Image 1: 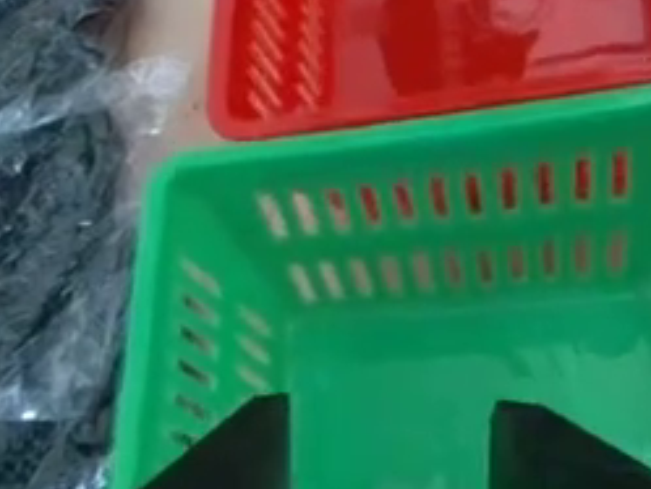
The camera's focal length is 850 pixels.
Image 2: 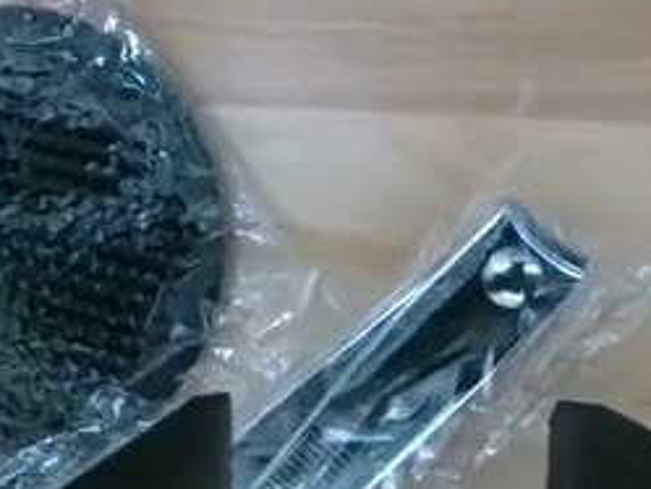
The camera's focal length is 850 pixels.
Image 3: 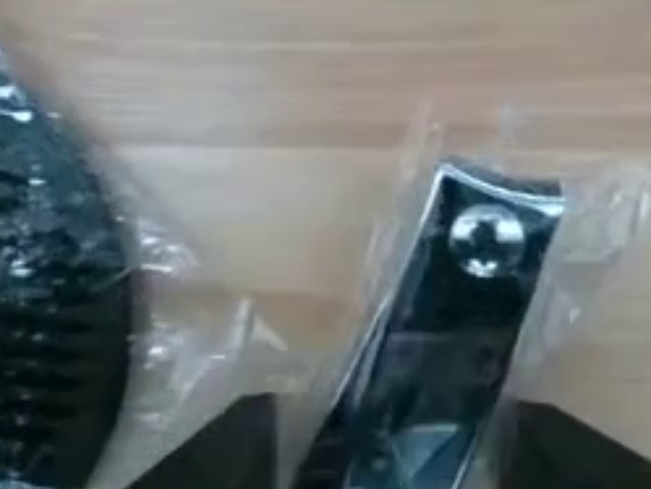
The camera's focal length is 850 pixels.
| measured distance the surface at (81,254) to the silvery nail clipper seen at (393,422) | 3.9 centimeters. |
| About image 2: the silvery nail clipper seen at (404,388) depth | 13.2 centimeters. |
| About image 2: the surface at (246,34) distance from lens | 13.7 centimeters. |
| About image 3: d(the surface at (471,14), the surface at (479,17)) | 0.1 centimeters. |
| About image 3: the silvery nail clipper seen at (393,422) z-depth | 9.4 centimeters. |
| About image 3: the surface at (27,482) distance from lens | 9.2 centimeters. |
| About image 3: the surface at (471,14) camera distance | 9.9 centimeters. |
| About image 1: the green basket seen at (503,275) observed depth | 19.2 centimeters. |
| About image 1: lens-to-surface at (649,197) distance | 17.0 centimeters. |
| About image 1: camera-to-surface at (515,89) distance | 16.2 centimeters. |
